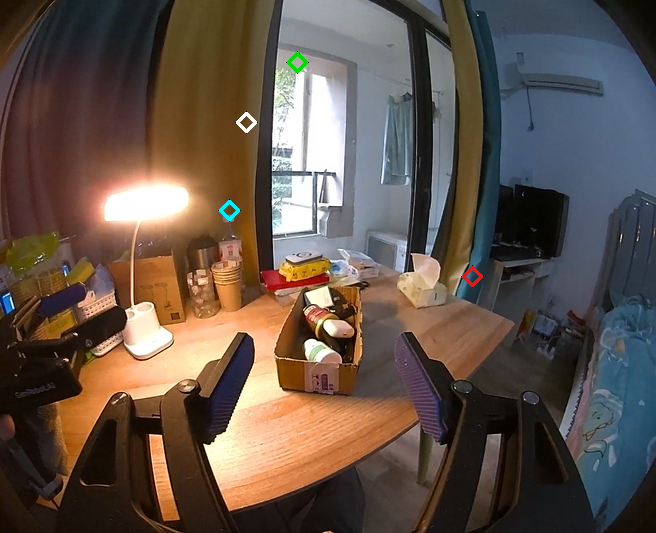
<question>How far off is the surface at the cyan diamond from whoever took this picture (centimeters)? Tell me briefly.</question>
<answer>I'd say 62.8 cm.</answer>
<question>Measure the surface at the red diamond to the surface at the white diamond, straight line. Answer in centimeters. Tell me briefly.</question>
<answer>That's roughly 110.7 cm.</answer>
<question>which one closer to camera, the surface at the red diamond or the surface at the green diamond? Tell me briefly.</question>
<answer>Looks like the surface at the red diamond.</answer>
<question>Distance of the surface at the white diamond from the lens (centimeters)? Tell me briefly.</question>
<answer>Its depth is about 53.9 cm.</answer>
